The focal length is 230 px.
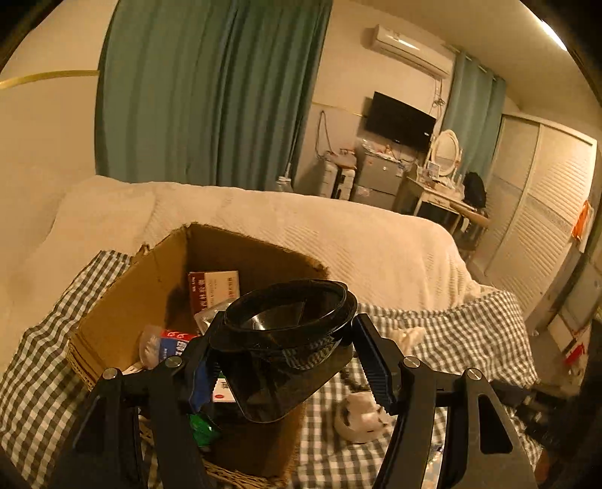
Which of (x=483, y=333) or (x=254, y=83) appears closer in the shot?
(x=483, y=333)

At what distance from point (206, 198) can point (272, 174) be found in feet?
5.790

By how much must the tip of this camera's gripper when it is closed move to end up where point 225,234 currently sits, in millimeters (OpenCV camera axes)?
(-92, -66, 184)

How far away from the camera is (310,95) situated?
1736 mm

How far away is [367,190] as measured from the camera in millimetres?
1859

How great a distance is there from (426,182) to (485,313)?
1.902m

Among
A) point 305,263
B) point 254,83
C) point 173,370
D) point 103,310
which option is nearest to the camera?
point 173,370

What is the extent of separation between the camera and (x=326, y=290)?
11.8 centimetres

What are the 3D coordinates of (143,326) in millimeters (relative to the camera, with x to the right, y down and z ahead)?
(-200, 93, 257)

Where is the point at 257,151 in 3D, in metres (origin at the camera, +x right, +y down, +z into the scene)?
(-0.335, -1.034, 2.077)

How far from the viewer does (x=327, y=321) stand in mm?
91

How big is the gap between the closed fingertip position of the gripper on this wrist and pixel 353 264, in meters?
0.381

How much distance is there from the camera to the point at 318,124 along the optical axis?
1.898 meters

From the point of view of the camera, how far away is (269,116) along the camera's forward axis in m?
1.881

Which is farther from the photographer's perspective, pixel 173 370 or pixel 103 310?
pixel 103 310

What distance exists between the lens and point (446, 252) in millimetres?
613

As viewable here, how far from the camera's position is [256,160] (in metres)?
2.132

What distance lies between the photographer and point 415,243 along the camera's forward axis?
0.597 meters

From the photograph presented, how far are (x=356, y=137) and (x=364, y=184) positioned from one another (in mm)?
529

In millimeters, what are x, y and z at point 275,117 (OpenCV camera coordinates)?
(-150, -1306, 1888)

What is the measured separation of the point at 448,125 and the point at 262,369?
266.9cm

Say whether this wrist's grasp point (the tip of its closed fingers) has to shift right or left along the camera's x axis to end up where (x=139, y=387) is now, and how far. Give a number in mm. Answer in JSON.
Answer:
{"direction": "left", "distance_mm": 53}

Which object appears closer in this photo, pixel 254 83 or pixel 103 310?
pixel 103 310

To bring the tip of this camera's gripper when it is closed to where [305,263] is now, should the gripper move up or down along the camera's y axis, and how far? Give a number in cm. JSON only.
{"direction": "up", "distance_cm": 2.7}

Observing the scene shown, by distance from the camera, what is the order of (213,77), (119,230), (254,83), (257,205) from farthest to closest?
(254,83)
(213,77)
(257,205)
(119,230)

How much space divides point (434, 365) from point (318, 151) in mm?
2079

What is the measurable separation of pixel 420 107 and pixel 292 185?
1572 millimetres
